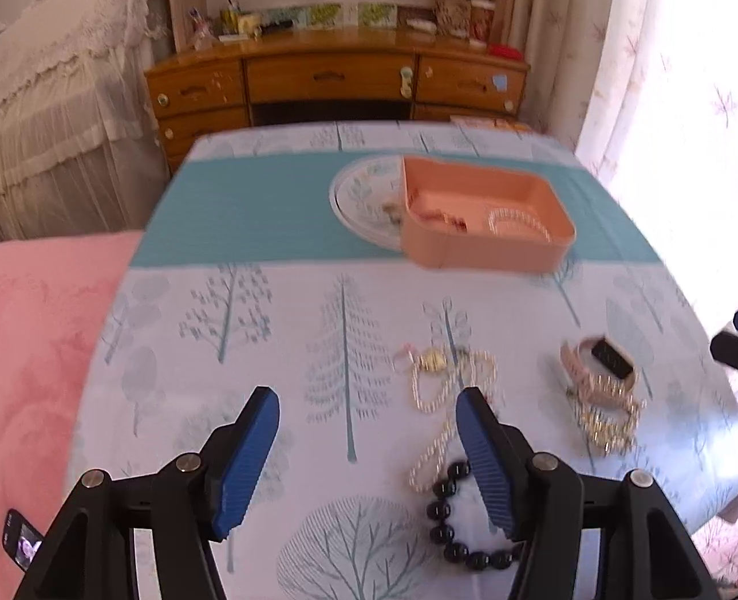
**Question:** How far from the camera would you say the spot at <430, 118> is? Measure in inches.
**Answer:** approx. 37.8 in

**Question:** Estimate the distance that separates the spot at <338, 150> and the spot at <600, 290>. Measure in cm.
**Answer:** approx. 39.0 cm

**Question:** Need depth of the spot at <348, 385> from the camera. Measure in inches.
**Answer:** approx. 9.8 in

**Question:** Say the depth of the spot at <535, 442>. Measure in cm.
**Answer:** approx. 22.0 cm

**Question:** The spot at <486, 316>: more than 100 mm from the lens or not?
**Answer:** yes

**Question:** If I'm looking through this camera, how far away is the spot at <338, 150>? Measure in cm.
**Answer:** approx. 47.5 cm

